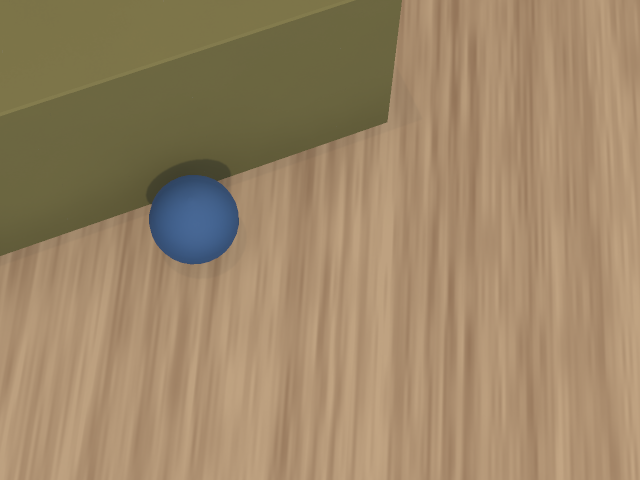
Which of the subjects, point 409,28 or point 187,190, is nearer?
point 187,190

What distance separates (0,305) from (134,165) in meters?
0.078

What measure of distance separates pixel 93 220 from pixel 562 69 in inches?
8.24

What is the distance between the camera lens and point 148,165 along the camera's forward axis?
1.537ft

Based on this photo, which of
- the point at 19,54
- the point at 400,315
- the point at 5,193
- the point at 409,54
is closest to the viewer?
the point at 19,54

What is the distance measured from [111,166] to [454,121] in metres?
0.148

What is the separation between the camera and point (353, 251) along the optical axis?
0.489 m

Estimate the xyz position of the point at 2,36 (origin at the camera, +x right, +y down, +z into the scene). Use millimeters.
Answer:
(-108, -69, 415)

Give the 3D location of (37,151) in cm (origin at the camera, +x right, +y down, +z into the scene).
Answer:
(-9.9, -3.1, 43.0)

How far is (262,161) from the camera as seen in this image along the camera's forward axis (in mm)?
501

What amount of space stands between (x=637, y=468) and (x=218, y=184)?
19.0 cm

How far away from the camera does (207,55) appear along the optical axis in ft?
1.372

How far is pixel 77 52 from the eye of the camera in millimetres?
412

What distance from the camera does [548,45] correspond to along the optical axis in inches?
20.91

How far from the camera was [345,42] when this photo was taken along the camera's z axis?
44.5 cm

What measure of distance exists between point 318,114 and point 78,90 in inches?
4.38

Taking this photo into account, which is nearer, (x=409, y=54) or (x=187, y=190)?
(x=187, y=190)

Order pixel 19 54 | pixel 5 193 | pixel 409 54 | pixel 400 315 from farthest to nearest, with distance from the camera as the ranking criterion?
pixel 409 54 > pixel 400 315 > pixel 5 193 > pixel 19 54

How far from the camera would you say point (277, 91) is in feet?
1.499

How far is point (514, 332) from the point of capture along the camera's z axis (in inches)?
18.73

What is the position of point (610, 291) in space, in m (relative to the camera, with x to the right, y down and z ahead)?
(0.115, 0.020, 0.483)

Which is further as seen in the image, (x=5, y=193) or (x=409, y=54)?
(x=409, y=54)
